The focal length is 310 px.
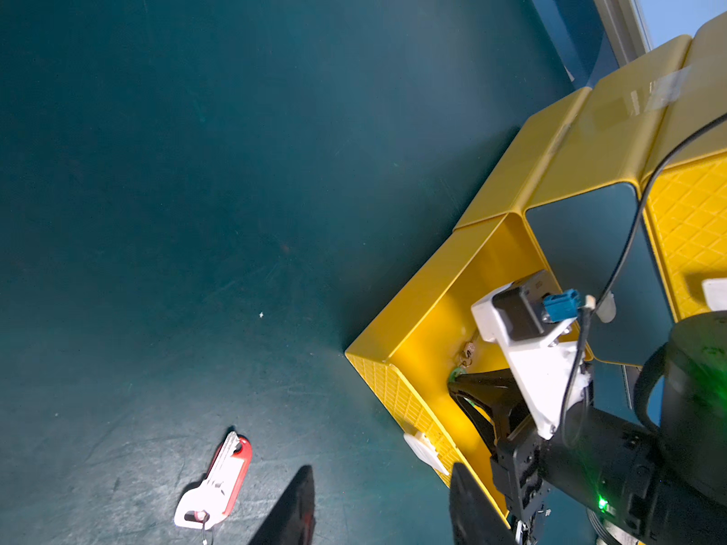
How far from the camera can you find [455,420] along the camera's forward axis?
11.15 inches

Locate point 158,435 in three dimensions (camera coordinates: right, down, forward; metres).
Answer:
(-0.113, 0.085, 0.173)

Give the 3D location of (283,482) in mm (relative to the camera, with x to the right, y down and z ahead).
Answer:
(-53, 134, 204)

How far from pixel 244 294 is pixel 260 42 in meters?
0.16

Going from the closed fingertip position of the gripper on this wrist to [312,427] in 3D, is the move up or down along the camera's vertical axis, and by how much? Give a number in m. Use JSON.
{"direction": "down", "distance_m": 0.049}

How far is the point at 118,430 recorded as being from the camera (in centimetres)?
16.5

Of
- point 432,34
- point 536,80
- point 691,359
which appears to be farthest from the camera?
point 536,80

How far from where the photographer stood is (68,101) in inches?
6.52

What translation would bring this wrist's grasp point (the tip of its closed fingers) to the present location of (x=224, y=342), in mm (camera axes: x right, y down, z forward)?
(-91, -14, 100)

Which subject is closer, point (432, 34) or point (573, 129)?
point (573, 129)

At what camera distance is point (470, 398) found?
0.809 feet

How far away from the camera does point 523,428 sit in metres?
0.19

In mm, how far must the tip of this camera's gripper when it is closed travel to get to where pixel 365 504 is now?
184

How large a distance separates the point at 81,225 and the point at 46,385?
7.4 cm

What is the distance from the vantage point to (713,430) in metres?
0.11

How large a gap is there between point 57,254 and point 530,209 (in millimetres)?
289

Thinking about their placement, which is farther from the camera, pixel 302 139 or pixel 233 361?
pixel 302 139

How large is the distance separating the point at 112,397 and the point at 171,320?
4.4 cm

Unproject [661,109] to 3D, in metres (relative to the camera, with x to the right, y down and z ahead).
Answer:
(0.200, -0.102, 0.196)

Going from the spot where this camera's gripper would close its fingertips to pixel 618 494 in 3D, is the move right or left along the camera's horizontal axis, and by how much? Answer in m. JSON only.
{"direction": "right", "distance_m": 0.126}

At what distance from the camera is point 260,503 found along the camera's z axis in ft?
0.64

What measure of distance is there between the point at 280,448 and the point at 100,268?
0.470ft

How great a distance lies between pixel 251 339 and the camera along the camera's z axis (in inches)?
7.87

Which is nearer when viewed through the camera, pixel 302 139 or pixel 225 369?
pixel 225 369

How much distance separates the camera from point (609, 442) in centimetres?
15.9

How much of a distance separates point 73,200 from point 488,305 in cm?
22.2

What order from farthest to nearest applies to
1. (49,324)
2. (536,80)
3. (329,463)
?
(536,80) > (329,463) > (49,324)
